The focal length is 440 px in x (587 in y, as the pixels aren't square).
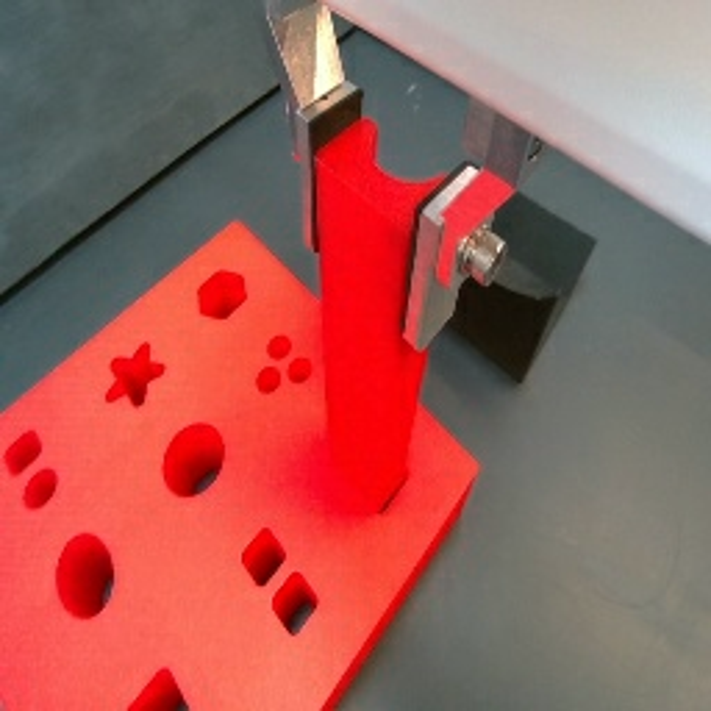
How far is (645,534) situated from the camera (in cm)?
27.1

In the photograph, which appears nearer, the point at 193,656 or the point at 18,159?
the point at 193,656

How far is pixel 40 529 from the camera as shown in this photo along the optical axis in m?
0.233

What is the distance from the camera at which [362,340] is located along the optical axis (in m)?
0.151

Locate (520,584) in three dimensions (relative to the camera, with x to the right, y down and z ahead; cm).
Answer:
(10.5, 10.2, 26.0)

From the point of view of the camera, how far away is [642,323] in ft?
1.131

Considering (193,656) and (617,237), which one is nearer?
(193,656)

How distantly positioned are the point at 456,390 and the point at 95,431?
0.240 m

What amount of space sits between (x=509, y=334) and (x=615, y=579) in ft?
0.428

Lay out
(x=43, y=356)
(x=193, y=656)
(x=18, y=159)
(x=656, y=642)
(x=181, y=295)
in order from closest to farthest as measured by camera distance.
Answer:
(x=193, y=656), (x=656, y=642), (x=181, y=295), (x=43, y=356), (x=18, y=159)

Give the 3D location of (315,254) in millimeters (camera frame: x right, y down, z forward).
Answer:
(-28, -70, 387)

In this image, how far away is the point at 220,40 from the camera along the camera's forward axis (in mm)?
463

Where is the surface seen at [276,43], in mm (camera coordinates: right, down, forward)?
(-18, -61, 111)

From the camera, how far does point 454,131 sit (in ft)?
1.518

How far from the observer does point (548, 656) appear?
0.797 feet

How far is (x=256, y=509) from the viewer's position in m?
0.235

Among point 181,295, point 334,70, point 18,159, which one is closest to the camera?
point 334,70

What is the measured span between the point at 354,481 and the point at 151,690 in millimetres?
121

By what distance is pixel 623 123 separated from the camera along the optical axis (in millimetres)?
64

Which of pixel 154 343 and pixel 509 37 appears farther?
pixel 154 343

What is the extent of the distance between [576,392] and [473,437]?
0.085 meters

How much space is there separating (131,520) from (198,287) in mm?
127

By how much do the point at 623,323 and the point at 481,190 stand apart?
30.4 cm
